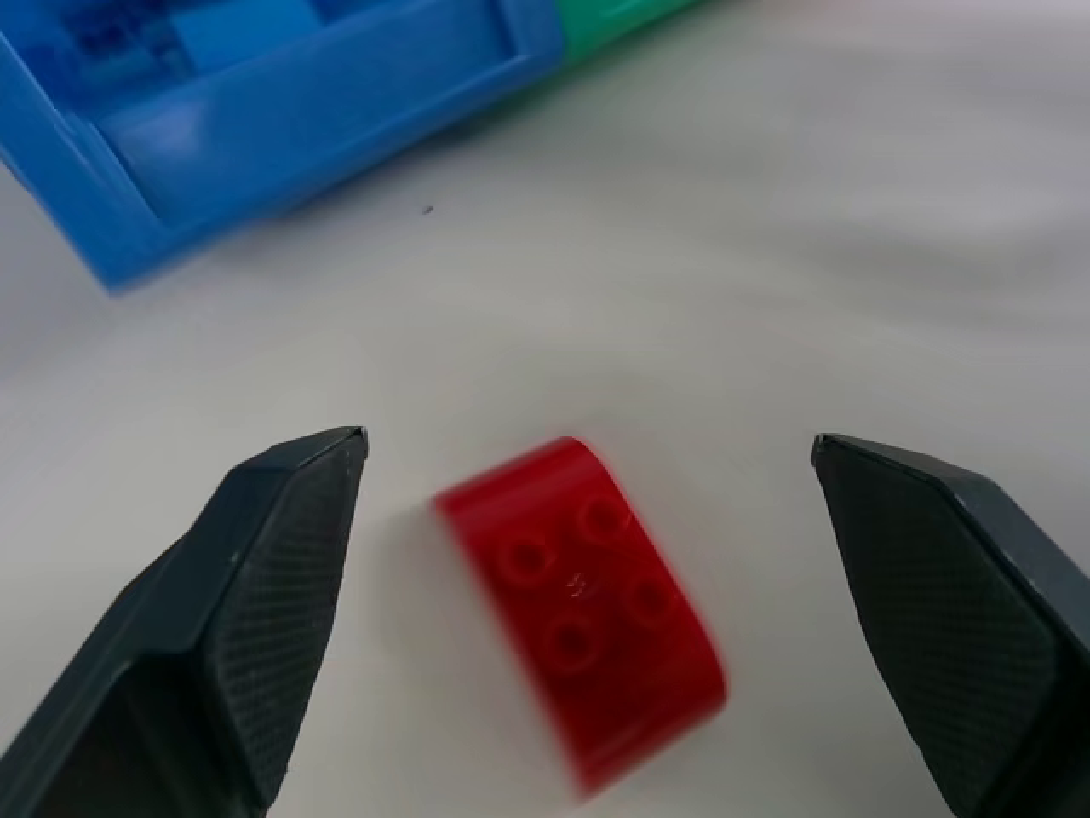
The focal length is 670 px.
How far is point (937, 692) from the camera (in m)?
0.072
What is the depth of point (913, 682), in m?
0.076
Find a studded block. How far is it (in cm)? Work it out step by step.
Pixel: (588, 604)
Opposite edges: (514, 461), (662, 747)
Size in the image = √((662 - 514)² + (747 - 461)²) = 322 px
True size ≈ 5.6 cm
Distance from the camera = focal length × true size / size in the image = 670 × 5.6 / 322 = 11.7 cm
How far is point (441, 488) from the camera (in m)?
0.130
